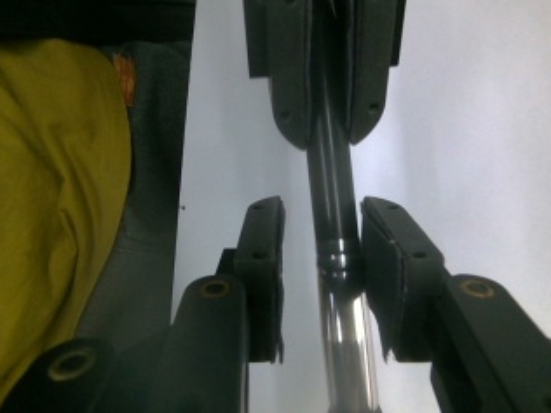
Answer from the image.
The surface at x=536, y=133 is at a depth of 167 millimeters.
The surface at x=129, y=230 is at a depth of 271 millimeters.
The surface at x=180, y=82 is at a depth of 306 millimeters.
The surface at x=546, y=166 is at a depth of 165 millimeters.
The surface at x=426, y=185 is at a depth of 171 millimeters.
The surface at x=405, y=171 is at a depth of 173 millimeters.
